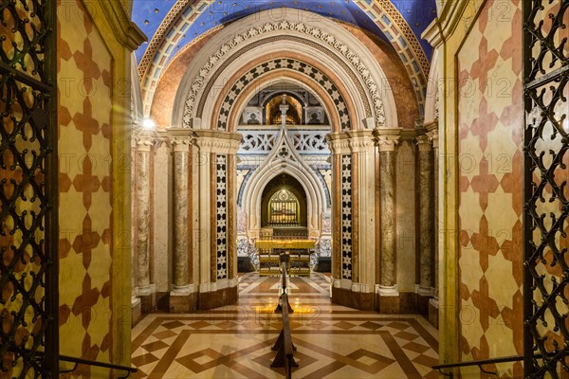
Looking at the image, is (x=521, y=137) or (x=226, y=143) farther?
(x=226, y=143)

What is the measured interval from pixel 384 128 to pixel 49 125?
6542 mm

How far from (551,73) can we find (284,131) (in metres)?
12.2

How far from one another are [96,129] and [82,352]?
1568 mm

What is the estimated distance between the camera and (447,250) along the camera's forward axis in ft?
10.4

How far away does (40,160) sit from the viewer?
6.17 feet

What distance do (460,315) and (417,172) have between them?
498 centimetres

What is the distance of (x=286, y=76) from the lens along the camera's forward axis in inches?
341

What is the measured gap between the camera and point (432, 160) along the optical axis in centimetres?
744

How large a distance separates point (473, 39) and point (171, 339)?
5.86m

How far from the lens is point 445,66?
3287mm

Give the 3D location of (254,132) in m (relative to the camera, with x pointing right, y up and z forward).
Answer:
(-1.09, 2.08, 14.09)

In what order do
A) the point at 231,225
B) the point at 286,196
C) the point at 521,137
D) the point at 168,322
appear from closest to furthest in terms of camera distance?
1. the point at 521,137
2. the point at 168,322
3. the point at 231,225
4. the point at 286,196

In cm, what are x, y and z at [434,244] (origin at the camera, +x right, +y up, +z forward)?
(281, -104, 724)

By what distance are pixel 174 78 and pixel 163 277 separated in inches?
157

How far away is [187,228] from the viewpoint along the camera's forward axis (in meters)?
7.72

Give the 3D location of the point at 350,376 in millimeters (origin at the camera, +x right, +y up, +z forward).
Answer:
(844, -2399, 4965)

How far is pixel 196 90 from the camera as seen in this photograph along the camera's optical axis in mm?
7777

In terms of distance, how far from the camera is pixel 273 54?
8.21 m

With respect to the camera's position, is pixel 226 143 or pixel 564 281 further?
pixel 226 143

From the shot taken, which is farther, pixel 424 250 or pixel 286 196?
pixel 286 196

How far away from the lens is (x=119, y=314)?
10.4 ft

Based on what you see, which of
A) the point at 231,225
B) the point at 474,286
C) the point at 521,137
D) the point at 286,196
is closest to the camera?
the point at 521,137
